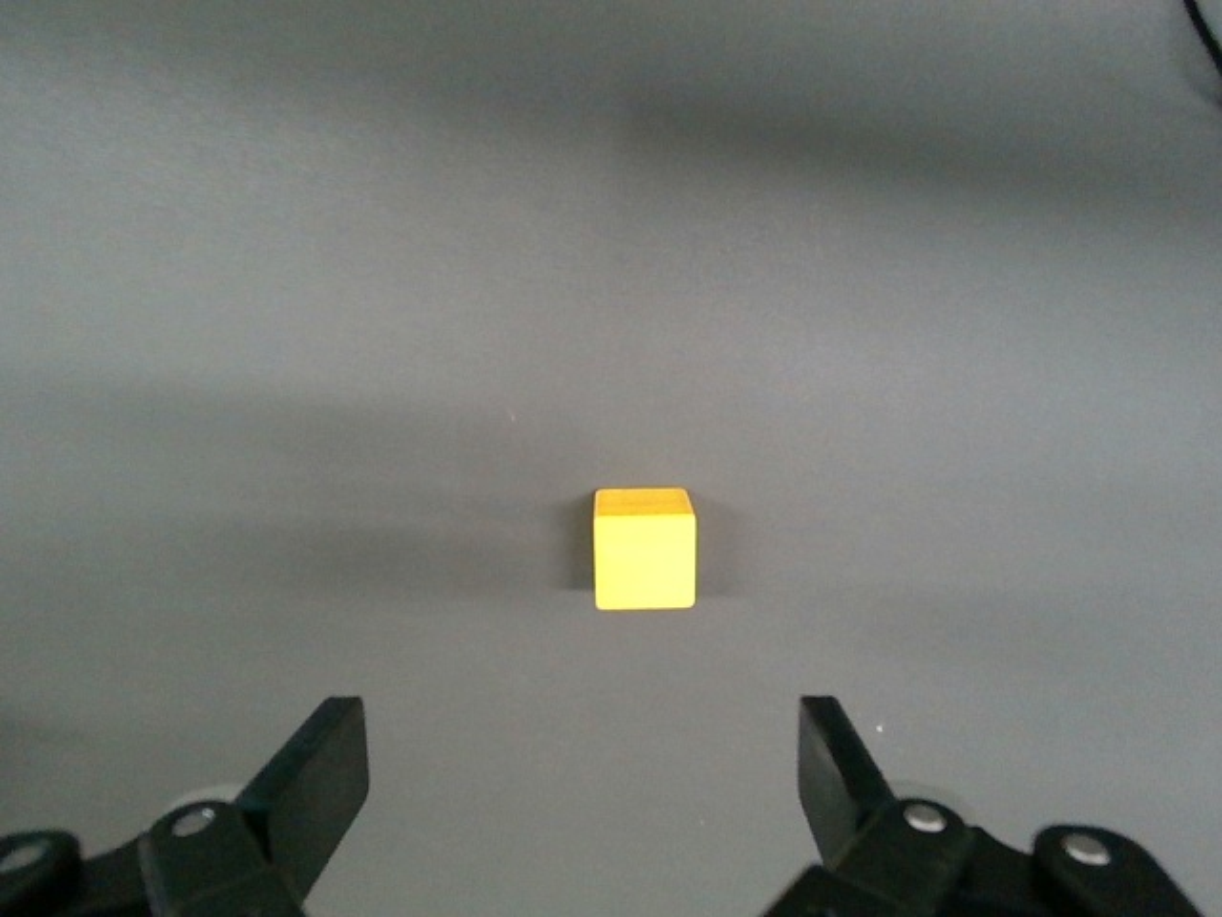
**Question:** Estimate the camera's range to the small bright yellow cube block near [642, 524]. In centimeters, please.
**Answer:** Close to 36.6 centimeters.

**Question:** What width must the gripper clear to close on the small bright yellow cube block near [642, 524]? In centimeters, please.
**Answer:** It's about 5.1 centimeters across.

